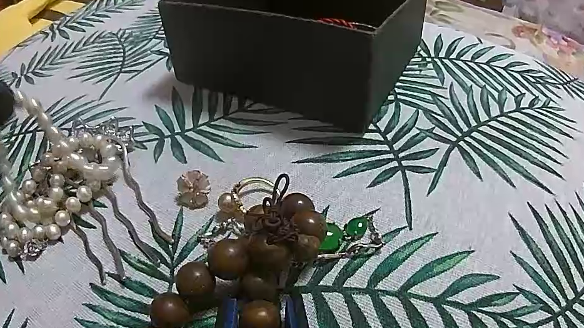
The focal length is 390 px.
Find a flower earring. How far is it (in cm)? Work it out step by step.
Position in the image: (195, 187)
Edges: (192, 209), (194, 170)
Span in pixels = √((194 − 192)² + (209 − 170)²) = 39 px
Physical span ≈ 1.8 cm
Distance from the camera = focal length × physical span ÷ span in pixels = 390 × 1.8 ÷ 39 = 18.0 cm
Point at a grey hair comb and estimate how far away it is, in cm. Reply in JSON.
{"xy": [114, 243], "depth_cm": 15.5}
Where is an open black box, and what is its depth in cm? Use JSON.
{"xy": [282, 55], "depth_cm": 17.7}
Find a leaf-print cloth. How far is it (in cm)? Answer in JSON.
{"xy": [514, 230], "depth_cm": 14.3}
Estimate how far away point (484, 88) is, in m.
0.21
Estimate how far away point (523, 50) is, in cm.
84.8
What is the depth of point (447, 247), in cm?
14.1
